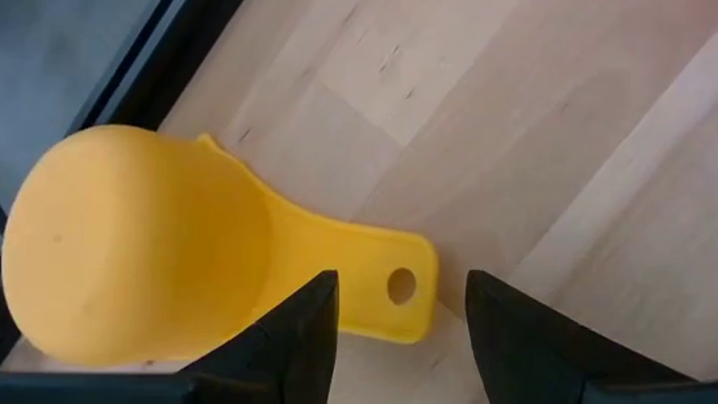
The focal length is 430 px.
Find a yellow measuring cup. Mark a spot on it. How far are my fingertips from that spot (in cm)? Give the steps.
Where the fingertips would meet: pixel (400, 286), depth ≈ 11.0 cm
Yellow measuring cup: pixel (134, 240), depth ≈ 10.7 cm
Ahead = object depth − fingertip depth = 10.7 − 11.0 = -0.3 cm
Right of the fingertips ≈ -6.8 cm
Down from the fingertips ≈ -1.2 cm
Straight-line distance = √(ahead² + right² + down²) = √((-0.3)² + (-6.8)² + (-1.2)²) = 6.9 cm
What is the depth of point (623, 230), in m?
0.104
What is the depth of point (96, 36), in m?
1.698
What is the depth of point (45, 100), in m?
1.797
